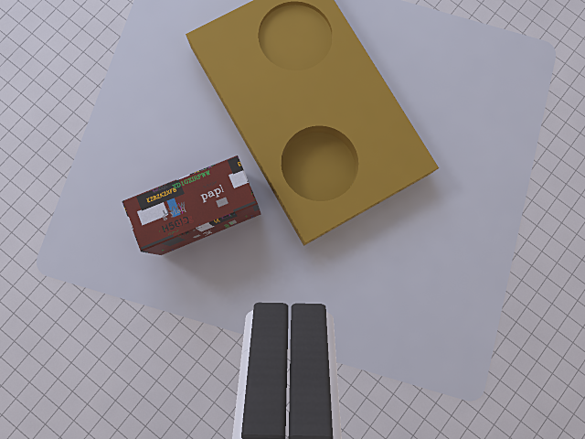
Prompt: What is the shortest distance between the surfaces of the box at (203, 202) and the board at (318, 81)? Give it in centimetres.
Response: 1.0 cm

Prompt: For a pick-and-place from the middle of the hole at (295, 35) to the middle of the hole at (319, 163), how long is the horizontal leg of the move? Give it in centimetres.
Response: 8.7 cm

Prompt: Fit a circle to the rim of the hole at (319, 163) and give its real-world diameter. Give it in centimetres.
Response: 4.9 cm

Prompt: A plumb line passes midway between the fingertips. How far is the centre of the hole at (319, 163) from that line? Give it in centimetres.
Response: 8.7 cm

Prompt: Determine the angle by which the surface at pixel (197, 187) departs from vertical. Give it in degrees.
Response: 90°

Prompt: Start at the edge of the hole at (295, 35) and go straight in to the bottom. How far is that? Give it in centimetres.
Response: 0.4 cm

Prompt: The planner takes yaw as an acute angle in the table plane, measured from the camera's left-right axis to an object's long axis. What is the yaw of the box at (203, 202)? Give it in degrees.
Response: 23°

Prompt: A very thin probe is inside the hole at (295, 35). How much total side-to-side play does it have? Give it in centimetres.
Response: 4.9 cm

